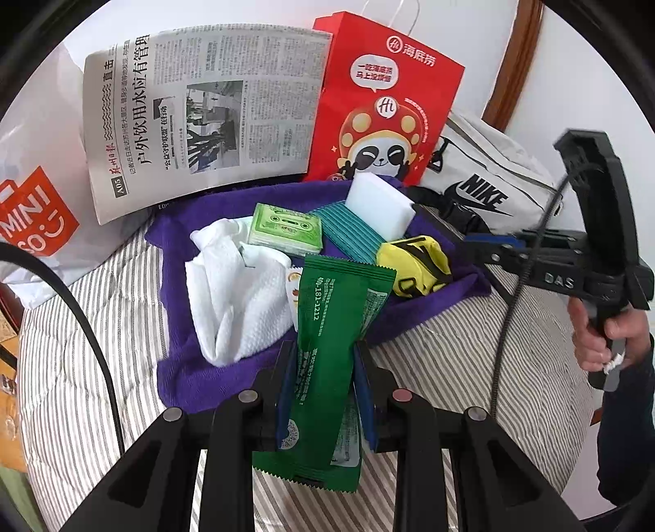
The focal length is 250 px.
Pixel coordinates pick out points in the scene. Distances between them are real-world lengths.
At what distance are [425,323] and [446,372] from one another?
5.9cm

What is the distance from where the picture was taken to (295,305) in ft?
0.702

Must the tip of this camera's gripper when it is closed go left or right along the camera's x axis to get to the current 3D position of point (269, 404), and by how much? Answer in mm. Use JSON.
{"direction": "left", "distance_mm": 18}

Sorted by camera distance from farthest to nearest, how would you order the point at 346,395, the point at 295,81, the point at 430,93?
the point at 430,93 > the point at 295,81 > the point at 346,395

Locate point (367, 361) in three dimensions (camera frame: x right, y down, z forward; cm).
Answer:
(1.9, 3.3, 10.3)

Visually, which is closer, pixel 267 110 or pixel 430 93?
pixel 267 110

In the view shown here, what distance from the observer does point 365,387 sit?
0.088 meters

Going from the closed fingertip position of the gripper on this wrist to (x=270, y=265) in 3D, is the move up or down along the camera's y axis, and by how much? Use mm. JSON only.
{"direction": "up", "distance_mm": 51}

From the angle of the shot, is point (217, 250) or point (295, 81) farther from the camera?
point (295, 81)

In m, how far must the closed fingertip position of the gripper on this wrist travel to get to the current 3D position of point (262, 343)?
0.074

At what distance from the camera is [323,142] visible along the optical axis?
0.294m

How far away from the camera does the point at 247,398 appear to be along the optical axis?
0.074 meters

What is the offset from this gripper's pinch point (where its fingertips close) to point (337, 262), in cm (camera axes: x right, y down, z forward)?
(0.8, -4.7, 1.3)

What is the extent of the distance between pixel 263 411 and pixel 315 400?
0.038 metres

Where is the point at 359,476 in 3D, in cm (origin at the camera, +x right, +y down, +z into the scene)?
(1.6, 8.4, 8.5)

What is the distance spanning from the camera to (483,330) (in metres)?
0.265

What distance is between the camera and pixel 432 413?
68 mm

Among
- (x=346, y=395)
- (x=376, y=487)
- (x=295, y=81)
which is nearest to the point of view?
(x=346, y=395)

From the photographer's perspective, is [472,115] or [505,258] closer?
[505,258]

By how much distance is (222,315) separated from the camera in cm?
16.7

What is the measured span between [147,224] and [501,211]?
1.905 feet

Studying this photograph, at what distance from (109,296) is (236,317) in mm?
165

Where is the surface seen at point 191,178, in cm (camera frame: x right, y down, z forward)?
(-14.7, -11.7, 23.4)

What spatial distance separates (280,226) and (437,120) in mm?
319

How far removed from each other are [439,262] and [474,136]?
276mm

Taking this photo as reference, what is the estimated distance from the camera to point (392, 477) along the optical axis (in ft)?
0.497

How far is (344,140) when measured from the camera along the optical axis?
0.987 feet
